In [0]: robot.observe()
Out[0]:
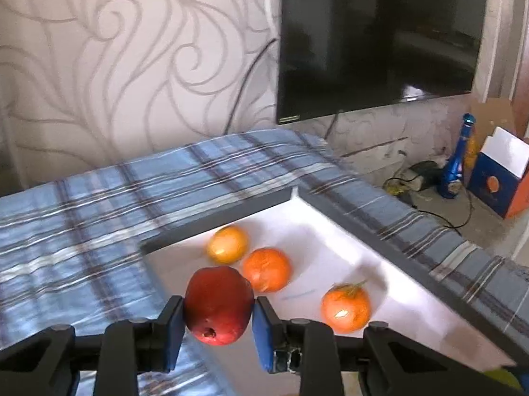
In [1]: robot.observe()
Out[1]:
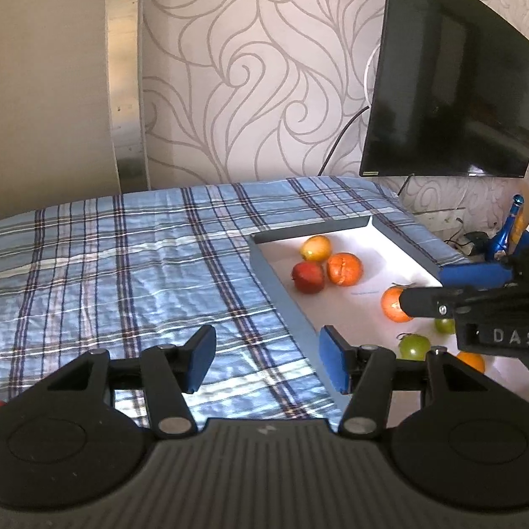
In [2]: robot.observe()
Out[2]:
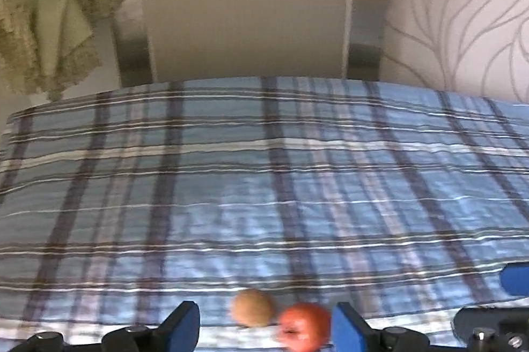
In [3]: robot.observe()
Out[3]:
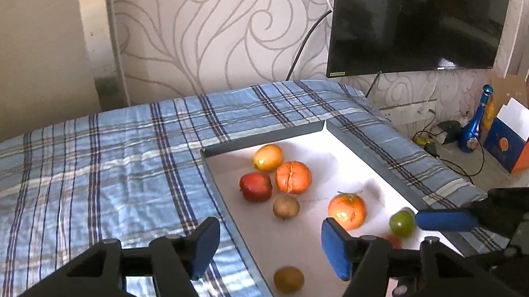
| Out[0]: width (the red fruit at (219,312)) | 2.7 centimetres |
